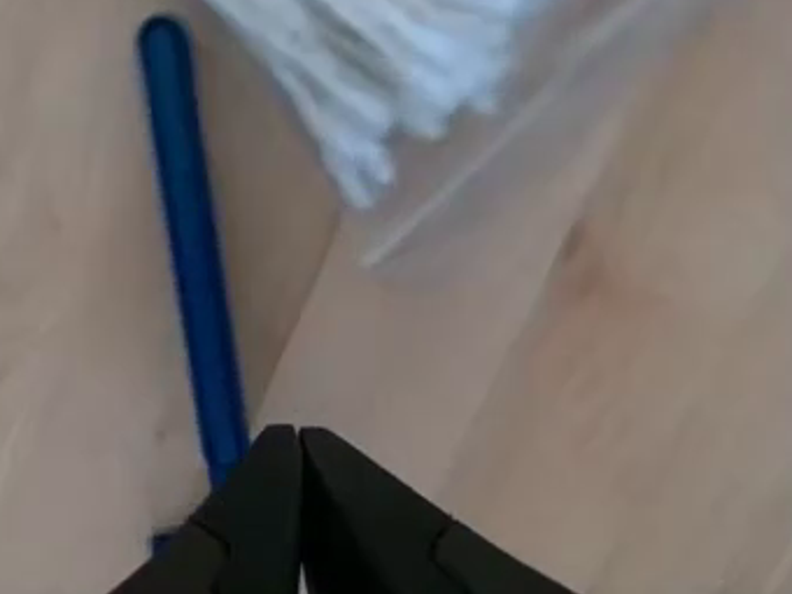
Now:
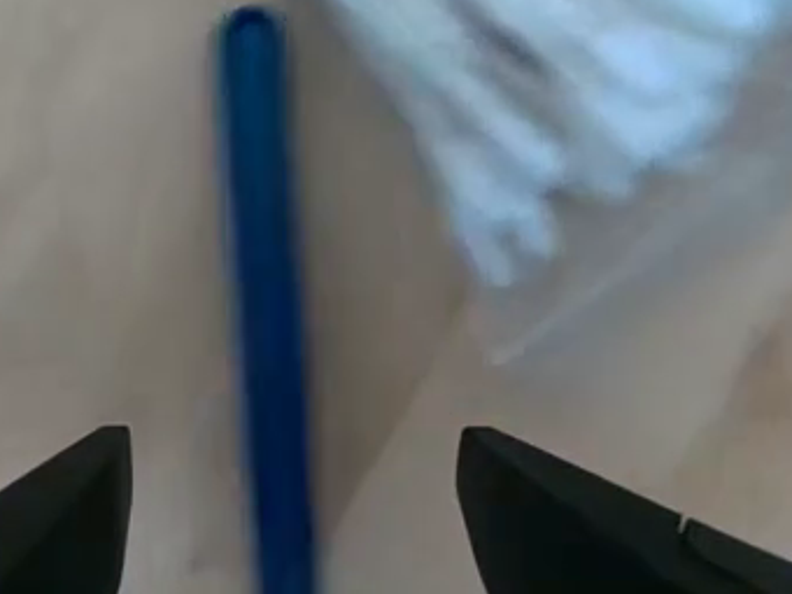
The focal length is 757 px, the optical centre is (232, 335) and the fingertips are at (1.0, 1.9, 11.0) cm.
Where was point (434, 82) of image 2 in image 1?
[296, 60]
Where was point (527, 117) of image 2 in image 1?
[364, 83]
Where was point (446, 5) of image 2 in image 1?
[297, 5]
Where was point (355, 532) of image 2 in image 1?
[278, 401]
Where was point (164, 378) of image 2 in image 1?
[123, 298]
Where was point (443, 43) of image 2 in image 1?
[298, 31]
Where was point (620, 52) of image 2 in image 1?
[423, 34]
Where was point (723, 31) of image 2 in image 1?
[496, 12]
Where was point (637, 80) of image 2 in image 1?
[435, 55]
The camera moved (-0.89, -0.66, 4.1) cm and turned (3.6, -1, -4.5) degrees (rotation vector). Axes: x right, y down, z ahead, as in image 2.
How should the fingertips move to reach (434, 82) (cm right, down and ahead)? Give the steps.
Same point in image 1: (296, 60)
Lens distortion: small
Corrected for the turn = (296, 60) rotated by (-3.6, 1, 4.5) degrees = (327, 118)
Parallax in x = 327 − 434 = -107 px
Pixels from centre = 327 − 232 = 95 px
Depth = (focal length × move right − pixels from centre × move ahead) ÷ parallax = (757 × (-0.89) − 95 × 4.1) ÷ (-107) = (-673.73 − 389.5) ÷ (-107) = -1063.23 ÷ (-107) = 9.9 cm
Right of the camera = (x − centre x) × depth ÷ focal length = (434 − 232) × 9.9 ÷ 757 = 2.6 cm
Down from the camera = (y − centre y) × depth ÷ focal length = (82 − 335) × 9.9 ÷ 757 = -3.3 cm
Offset = (right, down, depth) − fingertips = (2.6, -3.3, 9.9) − (1.0, 1.9, 11.0) = (1.6, -5.2, -1.1) cm
Is that point where the fingertips would close? no
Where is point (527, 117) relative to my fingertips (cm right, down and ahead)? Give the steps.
Same point in image 1: (364, 83)
Lens distortion: small
Corrected for the turn = (364, 83) rotated by (-3.6, 1, 4.5) degrees = (392, 145)
Parallax in x = 392 − 527 = -135 px
Pixels from centre = 392 − 232 = 160 px
Depth = (focal length × move right − pixels from centre × move ahead) ÷ parallax = (757 × (-0.89) − 160 × 4.1) ÷ (-135) = (-673.73 − 656) ÷ (-135) = -1329.73 ÷ (-135) = 9.8 cm
Right of the camera = (x − centre x) × depth ÷ focal length = (527 − 232) × 9.8 ÷ 757 = 3.8 cm
Down from the camera = (y − centre y) × depth ÷ focal length = (117 − 335) × 9.8 ÷ 757 = -2.8 cm
Offset = (right, down, depth) − fingertips = (3.8, -2.8, 9.8) − (1.0, 1.9, 11.0) = (2.8, -4.7, -1.2) cm
Is that point where the fingertips would close? no
